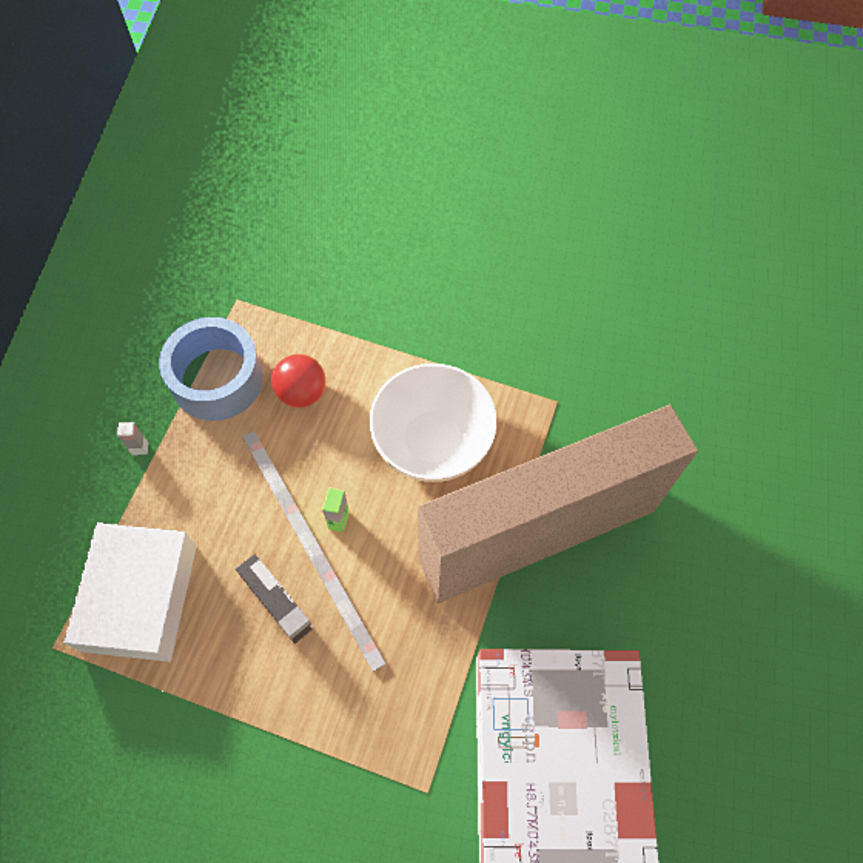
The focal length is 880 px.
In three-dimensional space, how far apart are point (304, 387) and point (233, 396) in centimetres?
7.4

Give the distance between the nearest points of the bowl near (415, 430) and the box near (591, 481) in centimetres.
5.3

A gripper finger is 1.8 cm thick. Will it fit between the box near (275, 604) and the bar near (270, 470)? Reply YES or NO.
YES

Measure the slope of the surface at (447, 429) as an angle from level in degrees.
1

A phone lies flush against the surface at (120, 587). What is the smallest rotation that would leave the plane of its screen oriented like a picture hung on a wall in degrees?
90

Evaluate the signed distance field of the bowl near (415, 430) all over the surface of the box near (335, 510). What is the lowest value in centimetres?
5.4

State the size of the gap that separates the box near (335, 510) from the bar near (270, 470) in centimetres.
1.6

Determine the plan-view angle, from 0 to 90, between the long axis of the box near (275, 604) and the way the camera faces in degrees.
42

